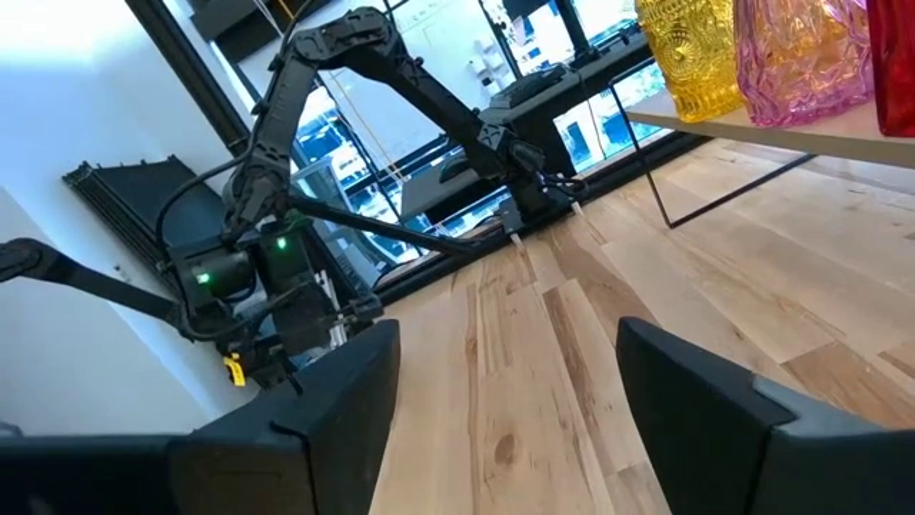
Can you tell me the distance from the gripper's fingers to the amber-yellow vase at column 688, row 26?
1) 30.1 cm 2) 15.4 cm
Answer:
1
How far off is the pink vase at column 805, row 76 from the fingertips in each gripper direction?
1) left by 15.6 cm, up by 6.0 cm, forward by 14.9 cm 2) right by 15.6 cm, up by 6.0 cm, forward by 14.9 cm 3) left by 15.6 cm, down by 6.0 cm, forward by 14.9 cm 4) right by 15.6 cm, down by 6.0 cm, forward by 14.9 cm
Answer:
2
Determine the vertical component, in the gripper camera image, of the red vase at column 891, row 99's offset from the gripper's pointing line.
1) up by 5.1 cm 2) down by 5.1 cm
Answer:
1
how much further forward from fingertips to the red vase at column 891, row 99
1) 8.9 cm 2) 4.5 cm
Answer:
1
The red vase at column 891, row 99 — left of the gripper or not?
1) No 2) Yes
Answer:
1
